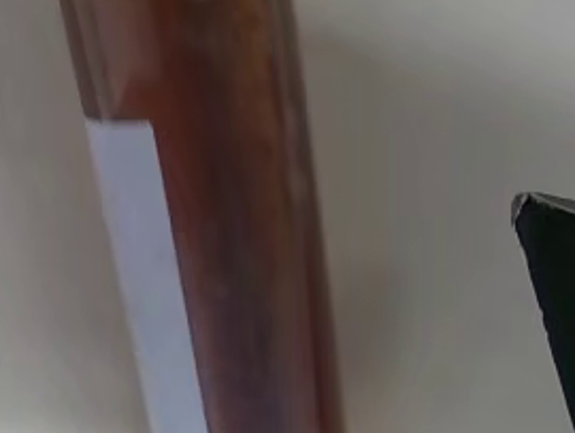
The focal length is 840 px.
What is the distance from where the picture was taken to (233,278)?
4.13 inches

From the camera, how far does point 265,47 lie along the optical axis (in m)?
0.098

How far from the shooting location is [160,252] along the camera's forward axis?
10.4cm

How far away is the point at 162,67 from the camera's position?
94 mm

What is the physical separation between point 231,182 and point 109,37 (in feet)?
0.073

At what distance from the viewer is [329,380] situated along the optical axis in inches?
4.70

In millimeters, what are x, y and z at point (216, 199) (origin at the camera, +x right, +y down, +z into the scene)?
(-9, -2, 101)

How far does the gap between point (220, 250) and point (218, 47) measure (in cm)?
2.5

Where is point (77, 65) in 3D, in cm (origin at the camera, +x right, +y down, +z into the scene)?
(-2.6, -1.9, 10.0)

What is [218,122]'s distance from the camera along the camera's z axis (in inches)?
3.85

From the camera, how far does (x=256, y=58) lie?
9.7 centimetres

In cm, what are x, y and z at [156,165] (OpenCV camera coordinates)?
(-1.6, -0.6, 9.9)

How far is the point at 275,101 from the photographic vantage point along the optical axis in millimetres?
101

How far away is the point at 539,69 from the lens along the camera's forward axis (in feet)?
0.396
